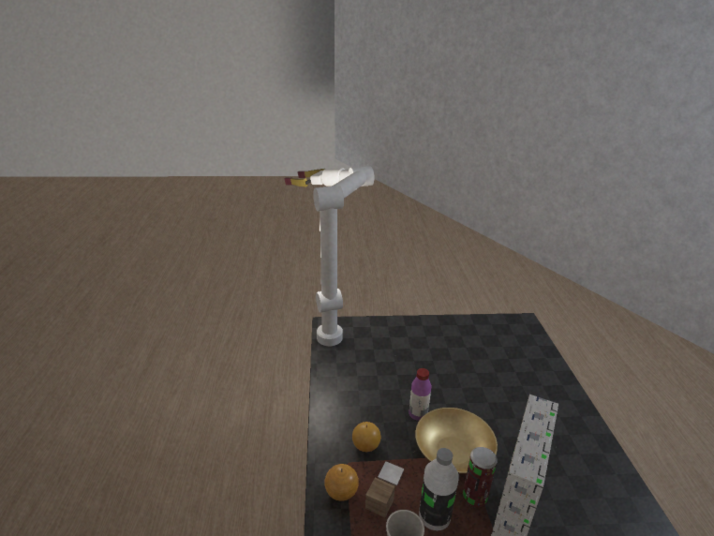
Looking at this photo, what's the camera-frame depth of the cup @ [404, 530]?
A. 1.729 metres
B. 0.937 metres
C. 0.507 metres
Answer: B
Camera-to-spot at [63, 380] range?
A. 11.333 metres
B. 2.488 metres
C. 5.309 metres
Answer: B
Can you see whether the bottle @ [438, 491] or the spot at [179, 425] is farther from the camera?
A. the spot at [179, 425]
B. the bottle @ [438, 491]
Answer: A
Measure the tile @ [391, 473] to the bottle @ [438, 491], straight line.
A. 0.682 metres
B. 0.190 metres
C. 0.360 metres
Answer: B
